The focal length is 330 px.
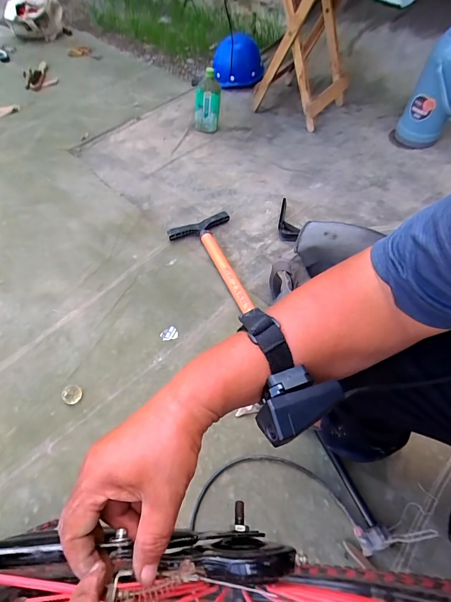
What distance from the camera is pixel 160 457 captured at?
23.9cm

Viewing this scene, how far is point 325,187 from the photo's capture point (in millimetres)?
1167

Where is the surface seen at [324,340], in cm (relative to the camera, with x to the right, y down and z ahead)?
(8.2, 3.3, 27.3)

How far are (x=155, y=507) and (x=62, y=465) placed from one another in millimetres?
562

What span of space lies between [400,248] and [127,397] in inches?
26.34

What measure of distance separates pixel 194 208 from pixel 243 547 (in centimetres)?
100.2

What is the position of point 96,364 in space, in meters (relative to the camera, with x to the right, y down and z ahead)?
(-0.318, 0.157, 0.810)

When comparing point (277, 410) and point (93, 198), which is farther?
point (93, 198)

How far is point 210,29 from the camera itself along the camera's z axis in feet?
6.101

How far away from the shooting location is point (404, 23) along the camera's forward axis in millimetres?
1231

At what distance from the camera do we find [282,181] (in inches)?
47.18

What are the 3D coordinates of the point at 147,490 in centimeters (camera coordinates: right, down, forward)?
(-5.6, 13.5, 23.5)

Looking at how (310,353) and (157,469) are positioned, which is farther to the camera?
(310,353)

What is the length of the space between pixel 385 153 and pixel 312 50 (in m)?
0.435

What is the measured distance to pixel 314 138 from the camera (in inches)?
51.23

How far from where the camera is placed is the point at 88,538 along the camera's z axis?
23.4 cm

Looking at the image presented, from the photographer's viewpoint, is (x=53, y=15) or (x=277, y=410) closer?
(x=277, y=410)

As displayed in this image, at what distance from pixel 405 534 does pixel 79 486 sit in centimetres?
65.4

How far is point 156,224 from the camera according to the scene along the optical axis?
1.116 meters

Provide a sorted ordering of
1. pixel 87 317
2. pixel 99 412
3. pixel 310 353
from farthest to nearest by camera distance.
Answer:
1. pixel 87 317
2. pixel 99 412
3. pixel 310 353

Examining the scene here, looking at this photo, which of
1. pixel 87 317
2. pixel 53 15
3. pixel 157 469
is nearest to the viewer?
pixel 157 469

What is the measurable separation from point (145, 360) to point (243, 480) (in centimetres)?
35.2

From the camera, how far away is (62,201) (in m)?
1.141
